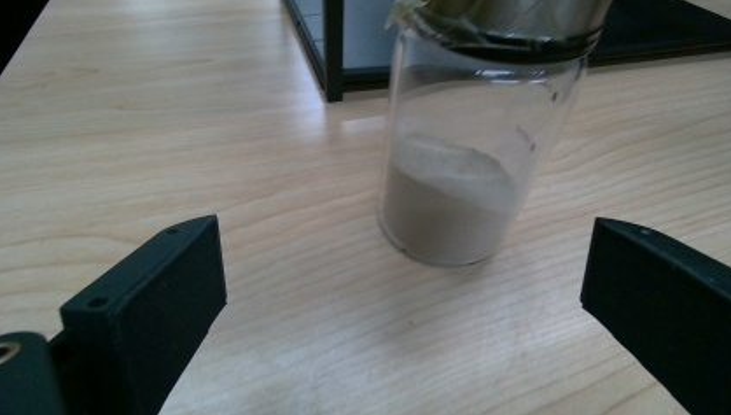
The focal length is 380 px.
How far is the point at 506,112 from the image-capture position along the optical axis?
10.7 centimetres

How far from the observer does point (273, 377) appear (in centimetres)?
12.3

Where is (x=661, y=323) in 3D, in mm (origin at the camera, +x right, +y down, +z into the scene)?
(56, 22, 71)

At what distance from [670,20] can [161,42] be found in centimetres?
42.9

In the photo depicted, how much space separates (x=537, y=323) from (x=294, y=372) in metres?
0.09

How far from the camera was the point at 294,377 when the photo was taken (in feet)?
0.40

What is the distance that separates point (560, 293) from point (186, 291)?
0.449 feet

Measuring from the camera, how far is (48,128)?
0.20 m

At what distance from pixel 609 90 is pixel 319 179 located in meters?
0.22

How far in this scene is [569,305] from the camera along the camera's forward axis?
0.15 m

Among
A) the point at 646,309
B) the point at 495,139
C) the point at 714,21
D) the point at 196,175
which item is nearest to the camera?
the point at 646,309

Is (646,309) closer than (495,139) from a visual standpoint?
Yes

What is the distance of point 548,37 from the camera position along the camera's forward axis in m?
0.09

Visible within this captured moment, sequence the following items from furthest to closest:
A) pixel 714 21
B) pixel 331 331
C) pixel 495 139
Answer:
pixel 714 21
pixel 331 331
pixel 495 139

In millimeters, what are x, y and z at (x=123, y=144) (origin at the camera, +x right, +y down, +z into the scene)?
(-127, -33, 198)

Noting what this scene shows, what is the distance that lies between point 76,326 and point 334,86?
197 millimetres

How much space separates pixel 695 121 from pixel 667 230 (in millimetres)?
120

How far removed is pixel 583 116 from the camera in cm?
24.1

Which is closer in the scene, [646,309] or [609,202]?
[646,309]

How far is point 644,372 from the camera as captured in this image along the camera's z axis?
0.13 meters

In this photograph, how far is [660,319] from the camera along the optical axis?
0.07 m

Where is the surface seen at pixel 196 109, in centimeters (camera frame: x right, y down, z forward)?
(-10.0, -5.8, 22.3)
